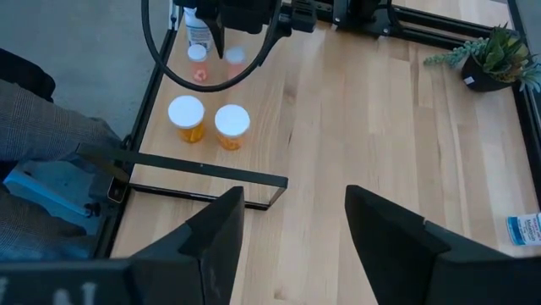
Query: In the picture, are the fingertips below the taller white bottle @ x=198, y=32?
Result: Yes
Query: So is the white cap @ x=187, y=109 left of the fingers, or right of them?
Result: Left
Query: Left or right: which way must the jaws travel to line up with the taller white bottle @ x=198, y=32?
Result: Left
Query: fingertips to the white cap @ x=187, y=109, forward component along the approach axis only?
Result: Roughly 25.2 centimeters
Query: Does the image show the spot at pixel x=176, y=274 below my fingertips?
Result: Yes
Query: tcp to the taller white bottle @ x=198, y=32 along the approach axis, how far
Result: Roughly 36.3 centimeters
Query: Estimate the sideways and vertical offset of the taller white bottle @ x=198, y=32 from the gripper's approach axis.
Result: 12.5 centimeters left, 7.6 centimeters up
